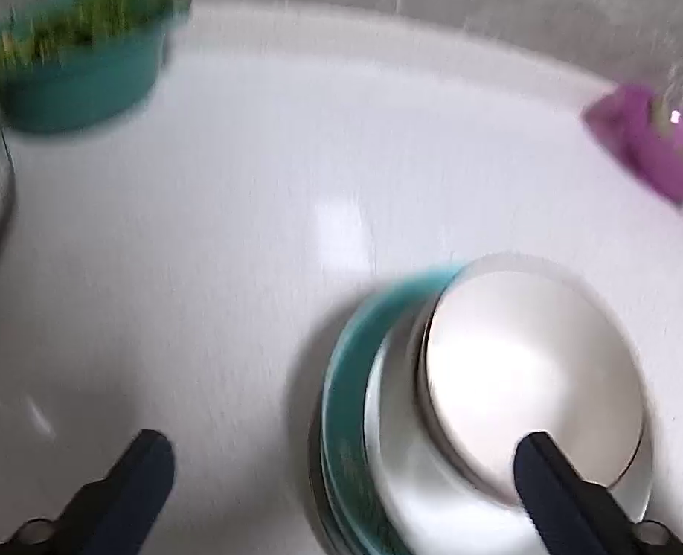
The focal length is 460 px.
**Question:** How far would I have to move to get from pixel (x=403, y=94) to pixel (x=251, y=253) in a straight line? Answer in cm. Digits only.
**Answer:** 29.7

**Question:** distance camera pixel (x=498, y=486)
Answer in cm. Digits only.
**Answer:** 14.7

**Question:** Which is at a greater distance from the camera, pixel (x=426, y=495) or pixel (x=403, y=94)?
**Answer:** pixel (x=403, y=94)

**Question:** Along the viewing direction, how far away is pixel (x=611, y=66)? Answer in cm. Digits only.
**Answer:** 51.1

